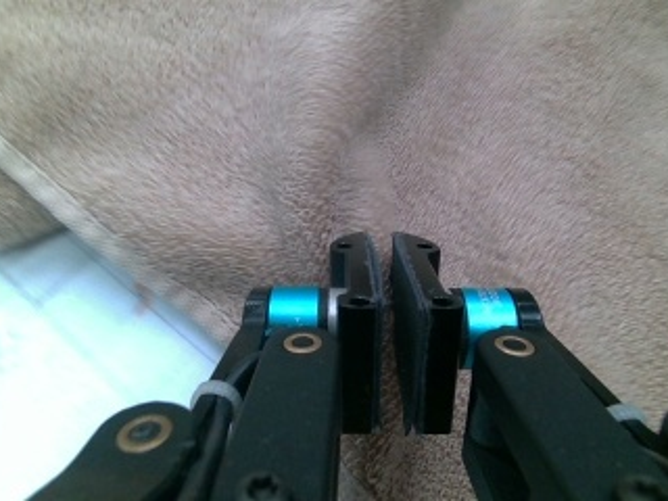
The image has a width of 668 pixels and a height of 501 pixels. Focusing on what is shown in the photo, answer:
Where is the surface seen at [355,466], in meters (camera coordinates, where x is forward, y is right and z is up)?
(0.090, 0.004, -0.043)

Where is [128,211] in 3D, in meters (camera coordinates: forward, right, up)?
(0.113, -0.051, 0.010)

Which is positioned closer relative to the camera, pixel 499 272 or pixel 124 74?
pixel 499 272

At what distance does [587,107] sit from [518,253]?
82mm

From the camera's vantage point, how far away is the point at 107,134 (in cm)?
13.0

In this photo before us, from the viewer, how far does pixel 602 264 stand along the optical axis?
130 millimetres

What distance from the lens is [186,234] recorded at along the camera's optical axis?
0.358ft

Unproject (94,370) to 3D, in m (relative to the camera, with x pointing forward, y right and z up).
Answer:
(0.124, -0.066, -0.033)

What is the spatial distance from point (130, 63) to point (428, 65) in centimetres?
10.6

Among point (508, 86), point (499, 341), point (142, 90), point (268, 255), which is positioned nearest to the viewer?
point (499, 341)

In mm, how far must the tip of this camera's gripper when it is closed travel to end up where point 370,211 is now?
22

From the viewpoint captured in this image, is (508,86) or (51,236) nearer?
(51,236)

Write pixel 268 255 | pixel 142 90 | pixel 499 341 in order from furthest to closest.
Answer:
pixel 142 90 → pixel 268 255 → pixel 499 341

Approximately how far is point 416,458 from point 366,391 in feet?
0.07

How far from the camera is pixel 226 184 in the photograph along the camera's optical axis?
12.3 centimetres

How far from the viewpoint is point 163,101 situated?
0.465 ft

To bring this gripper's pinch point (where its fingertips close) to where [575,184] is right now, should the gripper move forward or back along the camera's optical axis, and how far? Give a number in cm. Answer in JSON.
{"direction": "forward", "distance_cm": 3.7}

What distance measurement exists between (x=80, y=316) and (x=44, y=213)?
0.03m

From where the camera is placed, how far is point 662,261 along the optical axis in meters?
0.13

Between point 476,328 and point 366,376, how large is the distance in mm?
21

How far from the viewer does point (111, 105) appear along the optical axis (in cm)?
13.7

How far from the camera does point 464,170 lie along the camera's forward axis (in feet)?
0.49

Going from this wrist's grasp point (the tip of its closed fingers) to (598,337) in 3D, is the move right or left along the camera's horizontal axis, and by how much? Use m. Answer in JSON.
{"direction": "right", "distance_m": 0.056}

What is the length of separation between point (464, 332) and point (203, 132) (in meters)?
0.10

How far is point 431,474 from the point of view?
91mm

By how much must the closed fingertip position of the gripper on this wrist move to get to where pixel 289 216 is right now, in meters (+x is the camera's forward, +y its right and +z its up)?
(0.001, -0.021, 0.016)
